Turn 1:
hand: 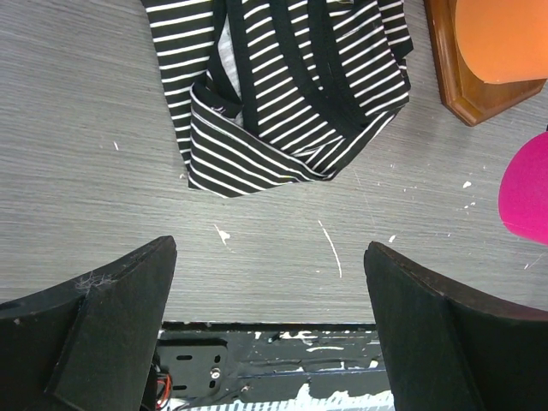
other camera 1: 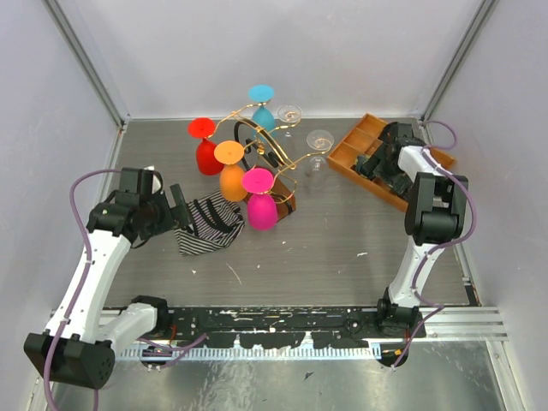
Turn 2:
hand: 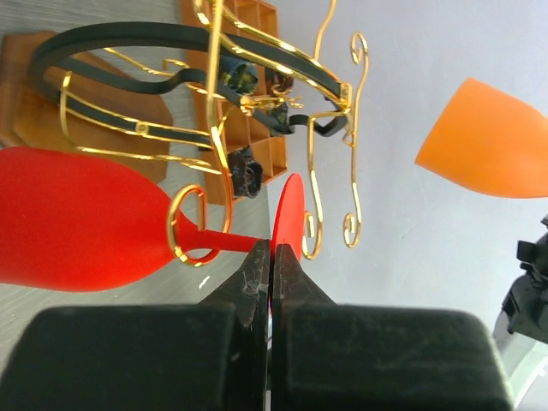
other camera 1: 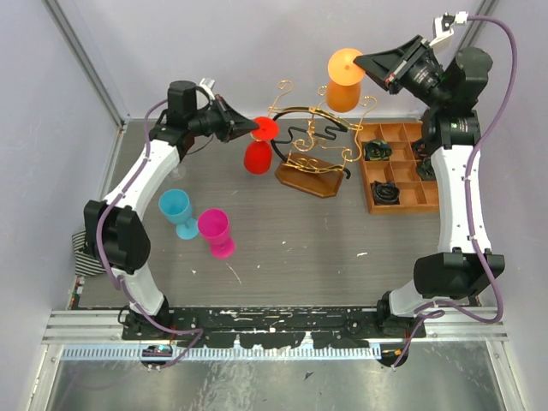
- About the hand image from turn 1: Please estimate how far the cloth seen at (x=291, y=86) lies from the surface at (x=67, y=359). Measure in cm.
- 25.1 cm
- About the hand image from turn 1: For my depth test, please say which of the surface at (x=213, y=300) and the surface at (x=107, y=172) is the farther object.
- the surface at (x=213, y=300)
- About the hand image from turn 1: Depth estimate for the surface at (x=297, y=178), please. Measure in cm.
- 30.4 cm
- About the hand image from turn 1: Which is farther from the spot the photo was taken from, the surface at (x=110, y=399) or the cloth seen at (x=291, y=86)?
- the cloth seen at (x=291, y=86)
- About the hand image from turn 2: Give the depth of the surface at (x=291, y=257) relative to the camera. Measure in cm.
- 11.7 cm
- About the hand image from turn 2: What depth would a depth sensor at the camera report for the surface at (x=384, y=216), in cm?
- 78.5 cm
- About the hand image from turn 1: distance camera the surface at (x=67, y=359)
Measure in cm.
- 7.1 cm
